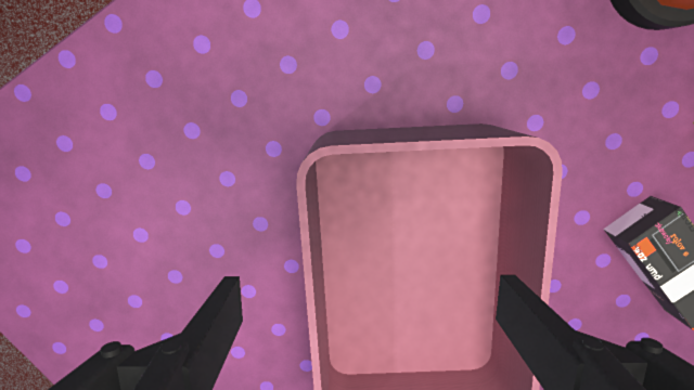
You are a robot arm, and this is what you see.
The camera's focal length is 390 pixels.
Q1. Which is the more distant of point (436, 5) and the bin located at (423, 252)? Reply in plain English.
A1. Of point (436, 5) and the bin located at (423, 252), the camera is farther from the bin located at (423, 252).

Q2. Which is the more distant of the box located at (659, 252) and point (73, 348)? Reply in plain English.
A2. Of the box located at (659, 252) and point (73, 348), the camera is farther from point (73, 348).

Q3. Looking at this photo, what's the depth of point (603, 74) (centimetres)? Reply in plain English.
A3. The z-distance from the camera to point (603, 74) is 28.8 cm.

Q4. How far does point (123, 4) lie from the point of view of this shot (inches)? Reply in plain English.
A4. Point (123, 4) has a depth from the camera of 10.9 in.

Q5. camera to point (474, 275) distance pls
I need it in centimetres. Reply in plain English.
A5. In this image, the depth of point (474, 275) is roughly 33.0 cm.

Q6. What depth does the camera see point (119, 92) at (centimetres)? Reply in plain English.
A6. The depth of point (119, 92) is 29.3 cm.

